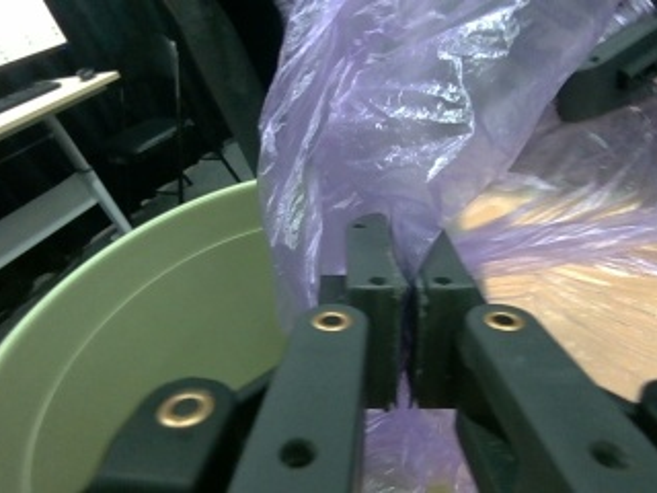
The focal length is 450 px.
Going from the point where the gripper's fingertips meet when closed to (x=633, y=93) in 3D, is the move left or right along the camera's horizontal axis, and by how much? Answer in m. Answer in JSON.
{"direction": "right", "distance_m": 0.102}

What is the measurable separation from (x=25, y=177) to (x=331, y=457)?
2.266 meters

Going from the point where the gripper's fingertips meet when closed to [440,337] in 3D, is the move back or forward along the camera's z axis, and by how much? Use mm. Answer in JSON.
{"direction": "back", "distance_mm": 30}

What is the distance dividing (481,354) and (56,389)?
0.750ft

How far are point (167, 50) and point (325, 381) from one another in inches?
85.23

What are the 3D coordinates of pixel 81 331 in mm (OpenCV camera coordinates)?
(-132, 46, 246)

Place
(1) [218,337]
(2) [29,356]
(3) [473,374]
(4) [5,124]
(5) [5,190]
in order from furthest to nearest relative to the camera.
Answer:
(5) [5,190] → (4) [5,124] → (1) [218,337] → (2) [29,356] → (3) [473,374]

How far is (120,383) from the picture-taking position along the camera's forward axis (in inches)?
10.16

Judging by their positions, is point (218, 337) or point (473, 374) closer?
point (473, 374)

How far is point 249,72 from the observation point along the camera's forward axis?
4.794 feet

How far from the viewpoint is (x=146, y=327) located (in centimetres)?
27.4

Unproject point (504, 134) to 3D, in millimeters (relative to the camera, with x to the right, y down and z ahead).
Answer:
(44, -28, 110)

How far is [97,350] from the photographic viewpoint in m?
0.251

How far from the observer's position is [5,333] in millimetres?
1796

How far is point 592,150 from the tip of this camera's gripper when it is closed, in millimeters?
128

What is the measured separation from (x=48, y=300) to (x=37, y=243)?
210.7cm

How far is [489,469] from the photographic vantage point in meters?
0.067

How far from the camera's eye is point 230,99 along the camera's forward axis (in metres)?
1.483

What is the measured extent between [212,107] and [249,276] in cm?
241.7

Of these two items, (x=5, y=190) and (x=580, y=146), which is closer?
(x=580, y=146)

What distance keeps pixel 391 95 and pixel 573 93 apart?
0.084 metres

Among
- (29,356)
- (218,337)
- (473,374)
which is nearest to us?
(473,374)

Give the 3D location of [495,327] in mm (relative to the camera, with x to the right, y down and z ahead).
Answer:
(27, 13, 70)

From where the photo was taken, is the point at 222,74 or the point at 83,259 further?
the point at 83,259

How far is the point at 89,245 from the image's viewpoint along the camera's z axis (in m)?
2.177

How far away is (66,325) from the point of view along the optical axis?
0.239m

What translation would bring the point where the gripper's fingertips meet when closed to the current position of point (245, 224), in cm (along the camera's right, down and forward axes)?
(-6.9, -2.1, 17.4)
